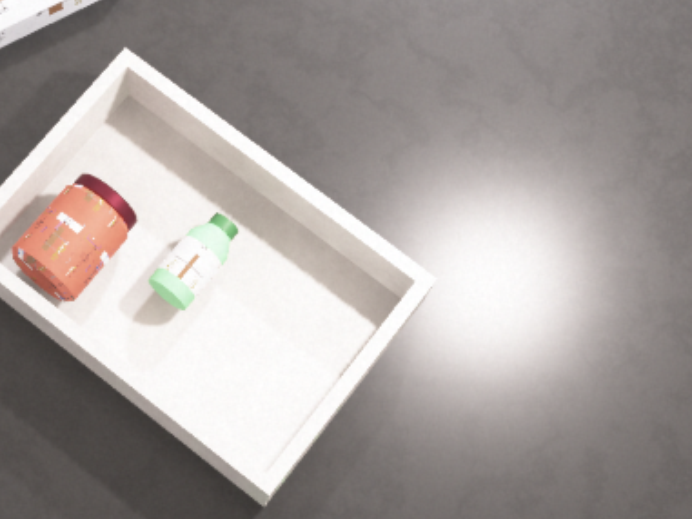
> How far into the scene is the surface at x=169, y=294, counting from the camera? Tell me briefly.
That's 1.49 m.
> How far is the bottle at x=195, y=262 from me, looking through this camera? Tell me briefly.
I'd say 1.48 m.
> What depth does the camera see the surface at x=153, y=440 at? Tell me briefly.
Its depth is about 1.48 m.
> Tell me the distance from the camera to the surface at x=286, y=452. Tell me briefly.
Depth: 1.41 m.
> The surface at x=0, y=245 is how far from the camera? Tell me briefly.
That's 1.51 m.
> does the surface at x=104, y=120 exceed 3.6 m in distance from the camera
no
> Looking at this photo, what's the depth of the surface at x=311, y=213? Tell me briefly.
Estimated at 1.51 m.
